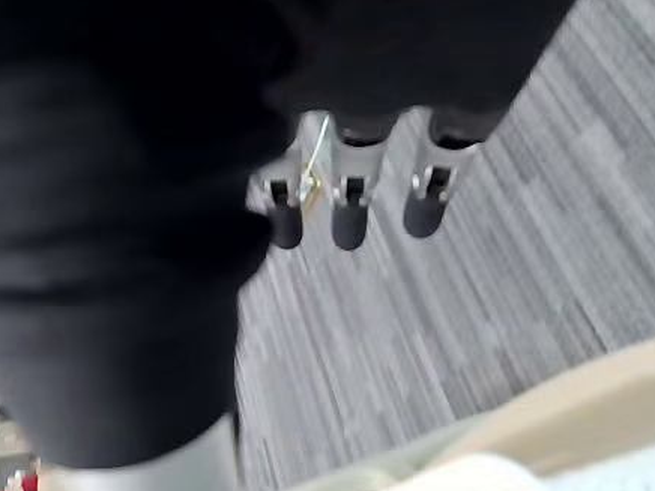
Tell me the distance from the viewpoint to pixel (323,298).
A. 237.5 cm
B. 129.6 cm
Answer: B
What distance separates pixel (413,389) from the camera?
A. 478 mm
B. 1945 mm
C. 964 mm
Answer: C
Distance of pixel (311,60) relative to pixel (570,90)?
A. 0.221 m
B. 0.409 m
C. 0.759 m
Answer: C
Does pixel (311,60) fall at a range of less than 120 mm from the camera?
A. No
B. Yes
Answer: B
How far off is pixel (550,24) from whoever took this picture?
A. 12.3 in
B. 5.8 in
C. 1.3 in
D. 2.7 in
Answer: D
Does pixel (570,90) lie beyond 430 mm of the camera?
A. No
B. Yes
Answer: B
